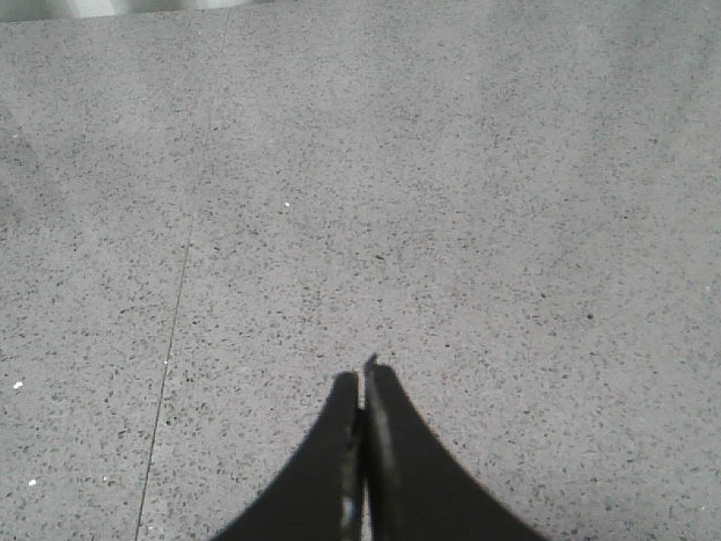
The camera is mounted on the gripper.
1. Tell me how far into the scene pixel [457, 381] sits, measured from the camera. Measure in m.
Maybe 0.306 metres.
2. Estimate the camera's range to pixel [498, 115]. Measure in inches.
The camera is 18.0 inches from pixel [498, 115].
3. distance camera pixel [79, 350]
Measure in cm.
It's about 32.5 centimetres away.
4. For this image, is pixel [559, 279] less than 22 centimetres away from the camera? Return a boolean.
false
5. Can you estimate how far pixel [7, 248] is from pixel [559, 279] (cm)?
My estimate is 35.6 centimetres.
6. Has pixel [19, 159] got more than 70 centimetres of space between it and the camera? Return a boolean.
false
